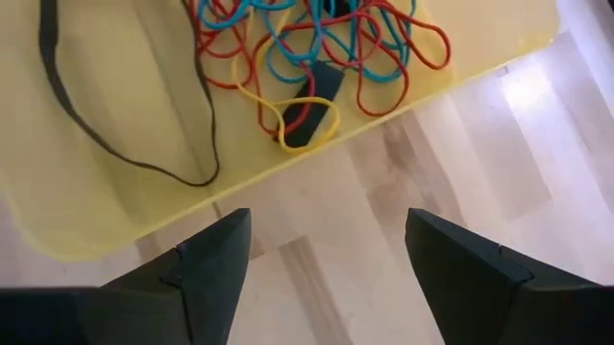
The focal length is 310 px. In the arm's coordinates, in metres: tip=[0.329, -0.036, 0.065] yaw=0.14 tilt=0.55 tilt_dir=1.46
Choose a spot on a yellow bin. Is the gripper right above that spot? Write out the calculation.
Yellow bin: pixel (90, 202)
Going straight down, the gripper lands at: (303, 225)
Error right in the image ~ -0.115 m
Error up in the image ~ 0.010 m
Image right, in the arm's axes = (cos(yaw), sin(yaw)) = (cos(0.14), sin(0.14)) = (0.990, 0.140)
Image up, in the arm's axes = (-sin(yaw), cos(yaw)) = (-0.140, 0.990)
Move = error right * image right + error up * image up = -0.115 * (0.990, 0.140) + 0.010 * (-0.140, 0.990) = (-0.115, -0.006) m
New position = tip + move = (0.329, -0.036) + (-0.115, -0.006) = (0.214, -0.042) m
Length of the move = sqrt((-0.115)**2 + (-0.006)**2) = 0.115 m
Lined up (within 0.02 m)? 0.115 >= 0.02, so no
